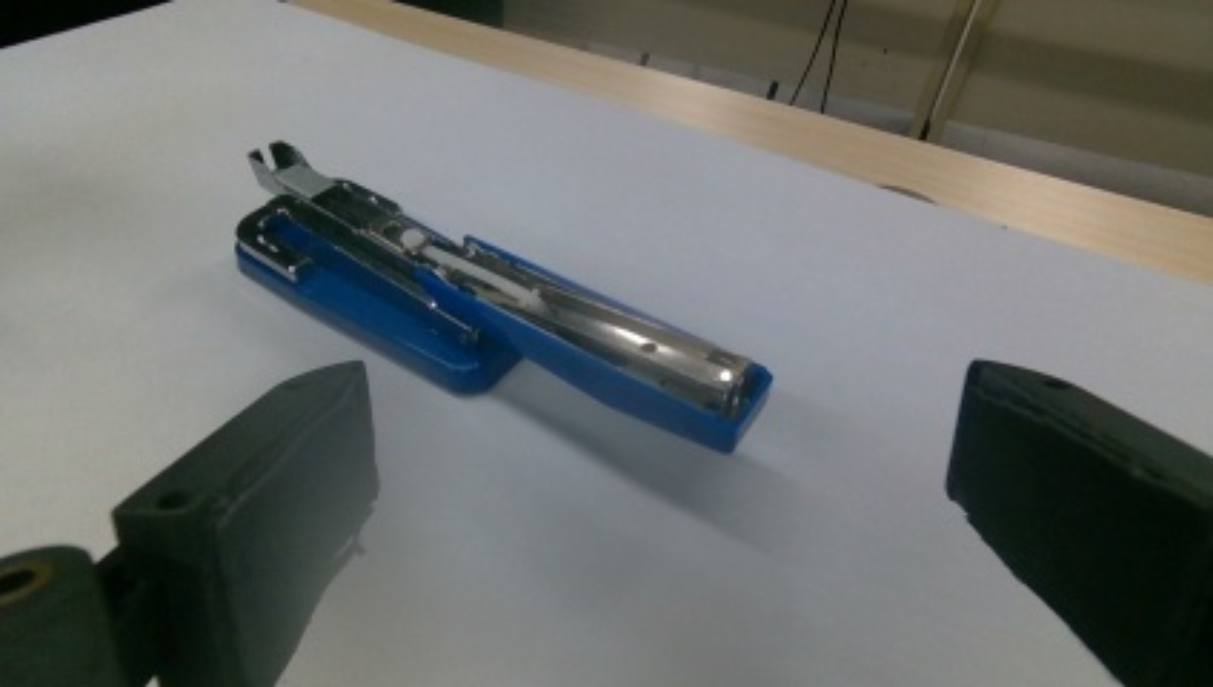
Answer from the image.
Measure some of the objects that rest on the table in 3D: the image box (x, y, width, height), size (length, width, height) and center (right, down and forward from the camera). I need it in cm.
blue stapler: [237, 143, 535, 309]; [20.6, 4.0, 4.0]; [-5.1, -1.2, 20.2] cm

